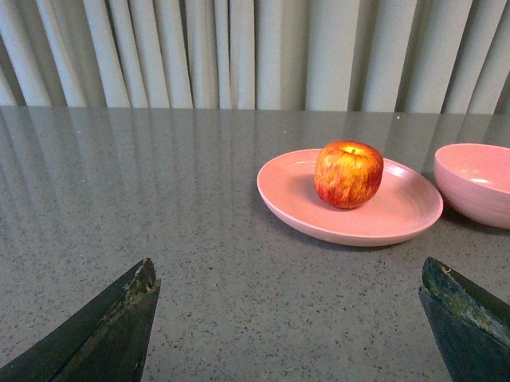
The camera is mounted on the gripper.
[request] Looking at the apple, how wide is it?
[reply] 2.6 in
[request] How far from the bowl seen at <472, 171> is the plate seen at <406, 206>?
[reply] 4.6 in
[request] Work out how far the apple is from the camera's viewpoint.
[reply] 12.1 in
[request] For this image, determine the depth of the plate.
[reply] 13.7 in
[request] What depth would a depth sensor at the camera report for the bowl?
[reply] 15.3 in
